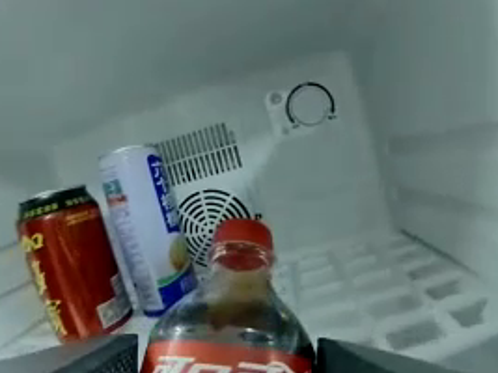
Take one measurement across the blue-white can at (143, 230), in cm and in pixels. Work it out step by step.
True size ~ 5.2 cm
Edges: (113, 239), (177, 221)
Apparent size = sqrt((177 - 113)**2 + (239 - 221)**2) = 66 px
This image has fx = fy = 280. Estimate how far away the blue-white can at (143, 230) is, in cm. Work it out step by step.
Distance = focal length * true size / apparent size = 280 * 5.2 / 66 = 22.1 cm
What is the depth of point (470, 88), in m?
0.11
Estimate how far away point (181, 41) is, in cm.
18.0
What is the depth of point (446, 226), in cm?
15.9
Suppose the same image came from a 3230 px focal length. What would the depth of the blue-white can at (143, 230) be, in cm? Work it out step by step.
Distance = focal length * true size / apparent size = 3230 * 5.2 / 66 = 254.5 cm
